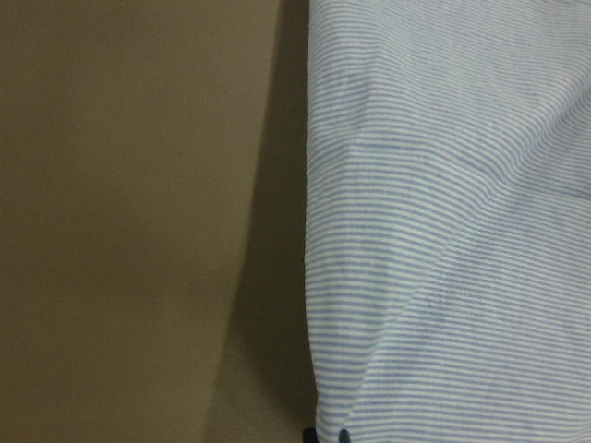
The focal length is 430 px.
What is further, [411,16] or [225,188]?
[411,16]

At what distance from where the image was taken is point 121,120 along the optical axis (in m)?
0.188

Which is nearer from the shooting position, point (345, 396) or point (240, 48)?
point (345, 396)

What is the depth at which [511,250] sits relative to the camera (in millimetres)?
209

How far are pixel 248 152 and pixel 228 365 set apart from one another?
0.096 meters

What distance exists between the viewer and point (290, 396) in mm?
192

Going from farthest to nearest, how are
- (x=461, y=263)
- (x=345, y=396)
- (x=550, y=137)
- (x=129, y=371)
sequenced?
(x=550, y=137)
(x=461, y=263)
(x=129, y=371)
(x=345, y=396)

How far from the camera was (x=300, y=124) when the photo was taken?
0.205 m

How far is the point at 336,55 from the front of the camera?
195 millimetres

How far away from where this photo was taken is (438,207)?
0.192 meters

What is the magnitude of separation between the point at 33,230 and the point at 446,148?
0.182 meters

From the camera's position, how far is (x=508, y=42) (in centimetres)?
23.0

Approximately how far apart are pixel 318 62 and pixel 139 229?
10.8 centimetres

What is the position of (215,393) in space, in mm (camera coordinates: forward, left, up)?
(186, 35, -74)

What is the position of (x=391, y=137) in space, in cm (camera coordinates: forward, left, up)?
(19.0, -4.2, 3.8)

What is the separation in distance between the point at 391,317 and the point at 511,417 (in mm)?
77

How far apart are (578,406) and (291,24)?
23.0 centimetres

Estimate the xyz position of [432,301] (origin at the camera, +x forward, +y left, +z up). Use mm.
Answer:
(193, -61, -35)

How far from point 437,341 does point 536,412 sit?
0.200 ft

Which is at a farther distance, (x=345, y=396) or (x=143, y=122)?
(x=143, y=122)

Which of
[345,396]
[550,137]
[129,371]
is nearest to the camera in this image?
[345,396]

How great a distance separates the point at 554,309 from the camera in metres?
0.210

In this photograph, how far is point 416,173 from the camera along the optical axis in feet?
0.621
